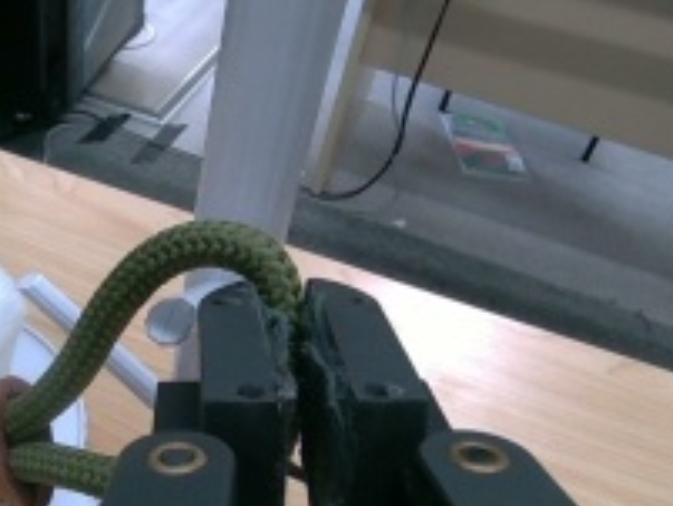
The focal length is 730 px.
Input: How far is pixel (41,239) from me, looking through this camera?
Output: Approximately 0.43 m.
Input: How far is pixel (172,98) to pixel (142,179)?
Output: Roughly 0.39 m in a straight line.
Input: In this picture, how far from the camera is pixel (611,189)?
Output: About 2.04 m.
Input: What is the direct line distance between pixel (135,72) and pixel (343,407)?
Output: Approximately 1.99 m.
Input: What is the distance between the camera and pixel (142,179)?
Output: About 1.57 m.
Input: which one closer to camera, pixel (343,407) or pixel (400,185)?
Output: It's pixel (343,407).
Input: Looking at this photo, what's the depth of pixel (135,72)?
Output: Somewhere near 1.93 m.
